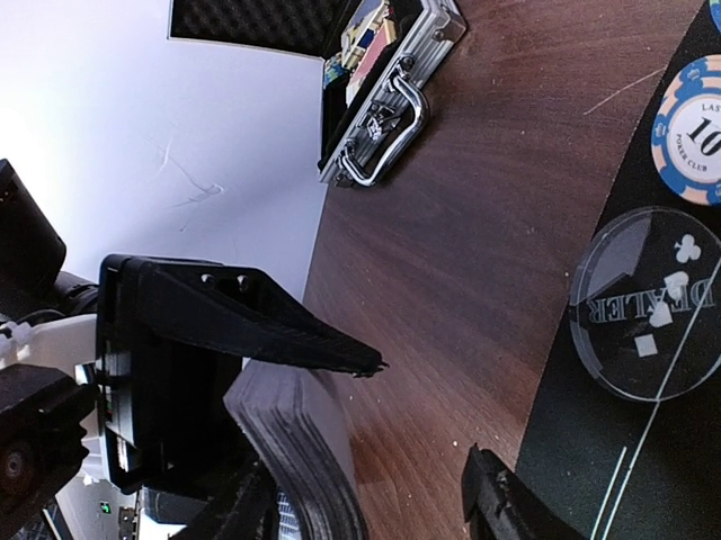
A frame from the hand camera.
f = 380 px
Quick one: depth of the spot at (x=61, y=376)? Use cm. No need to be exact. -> 8 centimeters or so.
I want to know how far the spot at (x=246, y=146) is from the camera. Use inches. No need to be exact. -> Estimated at 18 inches.
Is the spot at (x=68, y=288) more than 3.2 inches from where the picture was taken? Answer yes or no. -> Yes
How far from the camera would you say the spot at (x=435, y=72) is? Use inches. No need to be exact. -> About 10 inches from the camera.
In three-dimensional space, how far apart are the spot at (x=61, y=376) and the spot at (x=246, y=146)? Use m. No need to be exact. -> Looks like 0.43 meters.
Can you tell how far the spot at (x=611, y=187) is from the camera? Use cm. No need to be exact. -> It's roughly 12 centimeters from the lens.
